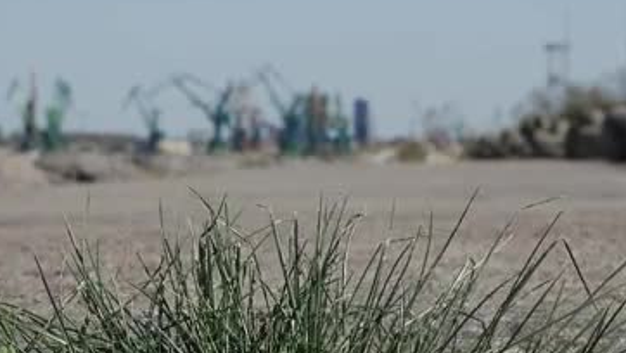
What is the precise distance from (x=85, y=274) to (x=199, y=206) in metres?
10.2

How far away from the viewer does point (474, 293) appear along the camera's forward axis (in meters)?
7.00

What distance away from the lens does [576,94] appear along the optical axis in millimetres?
62181

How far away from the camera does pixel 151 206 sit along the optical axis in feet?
50.7

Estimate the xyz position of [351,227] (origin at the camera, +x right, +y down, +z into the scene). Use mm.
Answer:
(91, 119, 4486)

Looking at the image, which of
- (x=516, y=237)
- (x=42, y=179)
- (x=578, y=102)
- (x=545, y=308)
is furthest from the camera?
(x=578, y=102)

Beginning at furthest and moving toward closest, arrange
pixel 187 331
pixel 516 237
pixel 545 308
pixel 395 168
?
pixel 395 168 > pixel 516 237 > pixel 545 308 > pixel 187 331

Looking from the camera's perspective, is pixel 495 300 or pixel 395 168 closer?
pixel 495 300

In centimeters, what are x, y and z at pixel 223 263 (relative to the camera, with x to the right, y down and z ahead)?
(-21, 20, 443)

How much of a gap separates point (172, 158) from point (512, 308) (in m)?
31.7

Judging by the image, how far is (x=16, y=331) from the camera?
4712 mm

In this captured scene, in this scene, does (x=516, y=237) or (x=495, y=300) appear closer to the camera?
(x=495, y=300)

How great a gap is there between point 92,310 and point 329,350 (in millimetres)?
606

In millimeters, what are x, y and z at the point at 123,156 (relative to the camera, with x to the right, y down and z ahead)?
(-3581, -377, 36288)

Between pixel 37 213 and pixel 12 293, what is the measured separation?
7.50 metres

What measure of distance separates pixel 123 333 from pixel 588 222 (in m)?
7.68

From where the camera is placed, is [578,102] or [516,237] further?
[578,102]

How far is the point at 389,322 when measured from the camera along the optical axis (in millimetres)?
4706

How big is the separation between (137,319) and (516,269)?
400 cm

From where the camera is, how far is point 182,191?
66.7 feet

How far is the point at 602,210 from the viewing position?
13.5 metres

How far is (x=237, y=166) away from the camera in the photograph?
141 ft

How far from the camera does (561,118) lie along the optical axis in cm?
5767
